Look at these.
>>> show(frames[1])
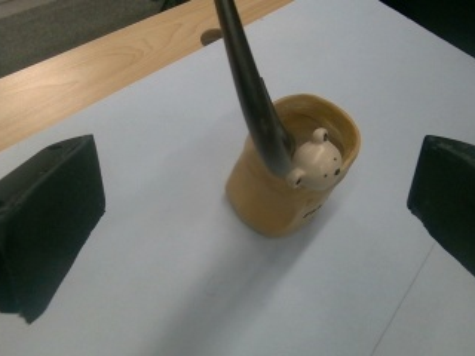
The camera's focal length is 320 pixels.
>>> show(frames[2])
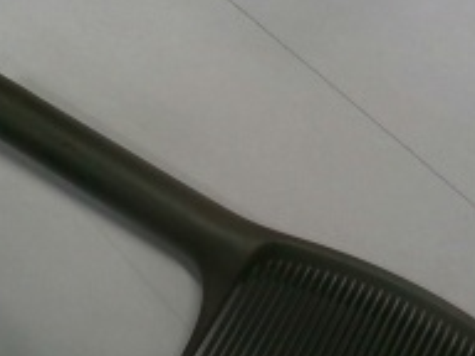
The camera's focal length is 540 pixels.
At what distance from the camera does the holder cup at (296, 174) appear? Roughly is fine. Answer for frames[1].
around 17 cm
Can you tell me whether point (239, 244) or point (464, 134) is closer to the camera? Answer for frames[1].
point (239, 244)
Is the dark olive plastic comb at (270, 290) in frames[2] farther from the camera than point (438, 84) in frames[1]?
no
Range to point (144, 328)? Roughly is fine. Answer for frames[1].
around 20 cm
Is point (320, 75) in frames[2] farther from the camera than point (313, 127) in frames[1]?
no
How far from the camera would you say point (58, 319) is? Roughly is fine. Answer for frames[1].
around 20 cm
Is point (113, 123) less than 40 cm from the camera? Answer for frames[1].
yes
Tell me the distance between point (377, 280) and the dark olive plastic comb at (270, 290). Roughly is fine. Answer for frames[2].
around 3 cm
